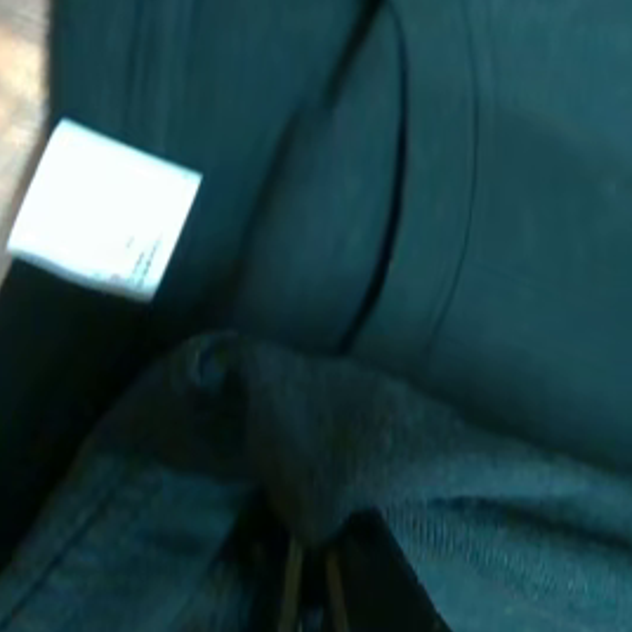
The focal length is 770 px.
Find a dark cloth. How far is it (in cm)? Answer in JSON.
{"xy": [593, 69], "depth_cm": 18.6}
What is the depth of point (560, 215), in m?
0.191
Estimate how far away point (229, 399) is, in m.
0.161
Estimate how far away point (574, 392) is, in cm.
20.1
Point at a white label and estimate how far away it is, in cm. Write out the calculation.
Position in the image: (107, 203)
Edges: (31, 184), (175, 244)
Apparent size = √((175 - 31)² + (244 - 184)²) = 156 px
Real size ≈ 3.2 cm
Depth = focal length × real size / apparent size = 770 × 3.2 / 156 = 15.8 cm
